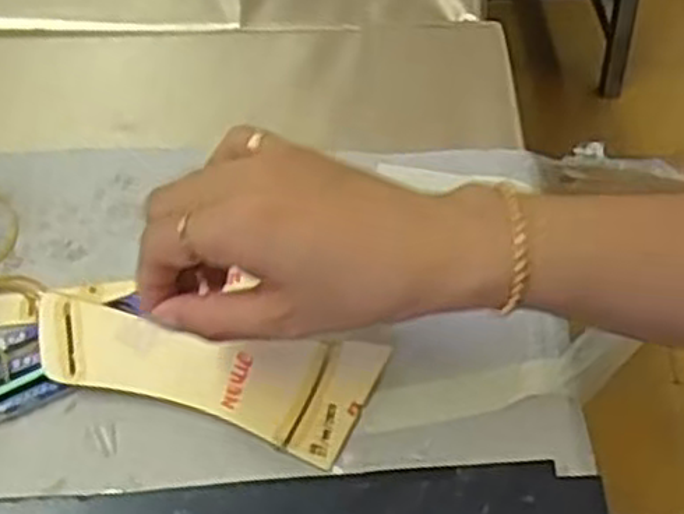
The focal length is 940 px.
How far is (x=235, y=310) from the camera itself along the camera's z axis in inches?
14.08

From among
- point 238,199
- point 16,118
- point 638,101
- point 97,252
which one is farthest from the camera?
point 638,101

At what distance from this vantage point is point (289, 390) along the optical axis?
0.429 meters

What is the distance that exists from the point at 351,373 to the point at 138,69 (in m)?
0.232

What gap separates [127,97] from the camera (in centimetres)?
53.5

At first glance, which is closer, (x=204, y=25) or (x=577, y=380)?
(x=577, y=380)

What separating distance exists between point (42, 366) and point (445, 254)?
0.201 m

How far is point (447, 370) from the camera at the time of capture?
43.8 cm

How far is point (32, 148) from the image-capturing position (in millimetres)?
514

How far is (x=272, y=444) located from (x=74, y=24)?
12.20 inches

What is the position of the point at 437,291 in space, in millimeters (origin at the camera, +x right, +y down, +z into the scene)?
(36, 13, 348)

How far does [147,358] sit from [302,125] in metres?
0.186

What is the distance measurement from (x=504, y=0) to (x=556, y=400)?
119.6 cm

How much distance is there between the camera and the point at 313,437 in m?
0.421

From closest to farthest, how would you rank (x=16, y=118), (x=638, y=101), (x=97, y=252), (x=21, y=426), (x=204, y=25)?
(x=21, y=426) < (x=97, y=252) < (x=16, y=118) < (x=204, y=25) < (x=638, y=101)

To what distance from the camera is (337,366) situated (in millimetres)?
433

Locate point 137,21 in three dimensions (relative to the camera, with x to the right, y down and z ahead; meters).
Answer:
(-0.127, -0.146, 0.584)

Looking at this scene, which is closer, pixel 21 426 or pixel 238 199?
pixel 238 199

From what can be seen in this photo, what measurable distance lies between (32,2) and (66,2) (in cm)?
2.1

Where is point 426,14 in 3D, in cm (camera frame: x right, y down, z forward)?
(5.5, -15.6, 60.4)

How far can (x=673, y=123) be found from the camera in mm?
1579

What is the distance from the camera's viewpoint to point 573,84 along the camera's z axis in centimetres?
157.4

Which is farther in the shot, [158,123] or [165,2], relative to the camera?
[165,2]
